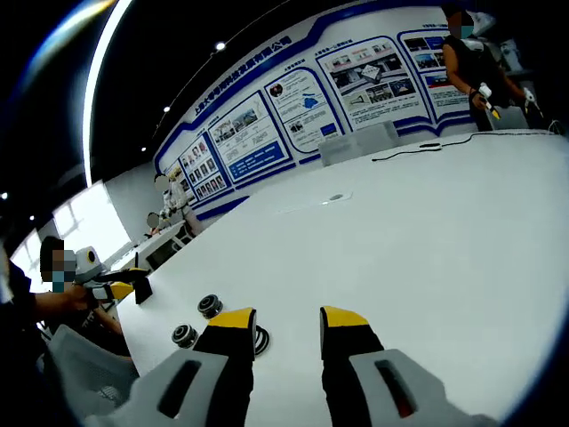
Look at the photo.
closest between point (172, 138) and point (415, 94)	point (415, 94)
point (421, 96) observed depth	127 cm
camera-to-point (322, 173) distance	93 cm
